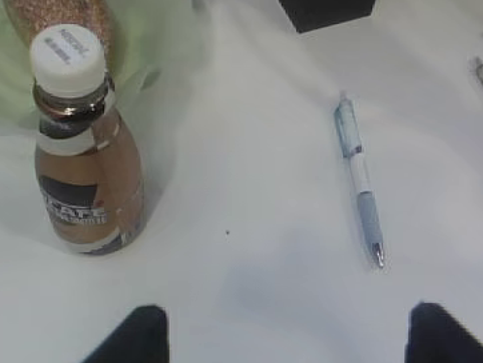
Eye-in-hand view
the bottle at pixel [86, 152] real width:
5 centimetres
the bottle at pixel [86, 152] distance from lens:
33 centimetres
